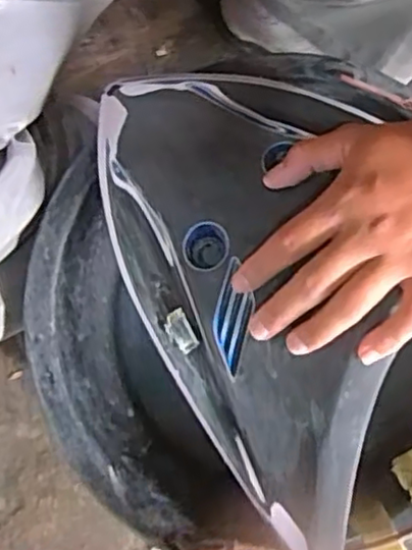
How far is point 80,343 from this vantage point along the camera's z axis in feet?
1.612

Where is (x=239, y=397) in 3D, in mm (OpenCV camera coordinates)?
(21, 70, 415)

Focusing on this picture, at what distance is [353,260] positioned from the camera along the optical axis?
1.191 ft

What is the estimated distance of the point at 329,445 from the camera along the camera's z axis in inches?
15.42

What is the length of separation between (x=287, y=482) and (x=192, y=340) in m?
0.098

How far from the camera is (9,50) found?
41.4 centimetres

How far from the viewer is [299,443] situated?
0.401m

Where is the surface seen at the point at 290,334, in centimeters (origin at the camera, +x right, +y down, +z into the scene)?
(4.9, 3.2, 39.2)

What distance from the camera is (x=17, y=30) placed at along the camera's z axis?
42.5cm

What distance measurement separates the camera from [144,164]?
17.52 inches

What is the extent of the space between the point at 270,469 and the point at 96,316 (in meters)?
0.181

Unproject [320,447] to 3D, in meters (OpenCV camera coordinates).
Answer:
(0.066, 0.095, 0.394)

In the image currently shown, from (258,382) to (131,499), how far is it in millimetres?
113

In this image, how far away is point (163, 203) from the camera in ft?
1.426

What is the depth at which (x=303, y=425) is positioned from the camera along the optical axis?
15.70 inches
